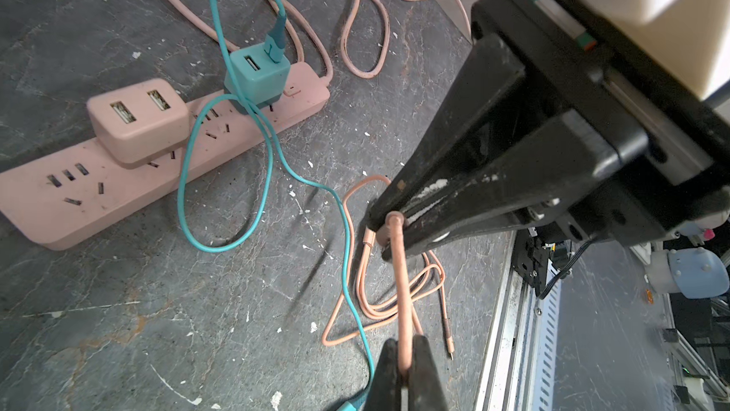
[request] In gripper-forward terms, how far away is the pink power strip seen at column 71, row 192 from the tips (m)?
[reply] roughly 0.090m
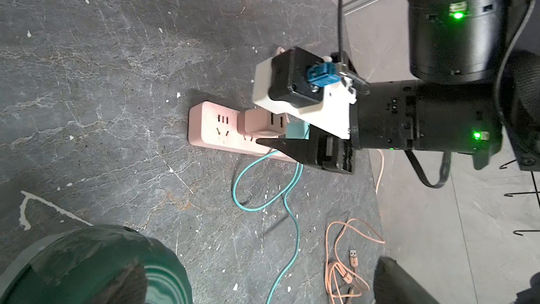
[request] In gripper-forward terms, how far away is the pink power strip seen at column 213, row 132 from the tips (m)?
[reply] roughly 0.199m
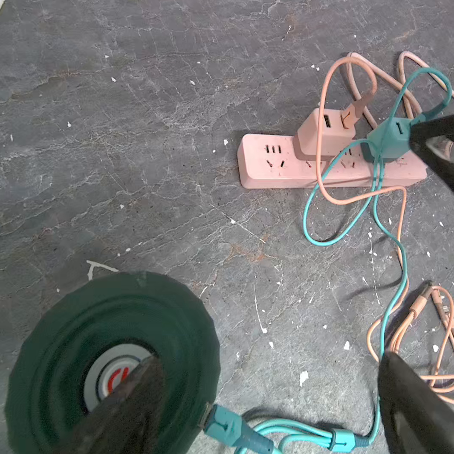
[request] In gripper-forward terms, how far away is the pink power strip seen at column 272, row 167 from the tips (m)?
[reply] roughly 0.196m
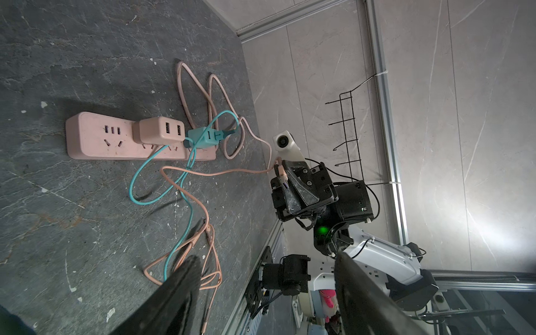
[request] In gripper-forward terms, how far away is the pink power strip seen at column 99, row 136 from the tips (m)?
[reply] roughly 0.126m
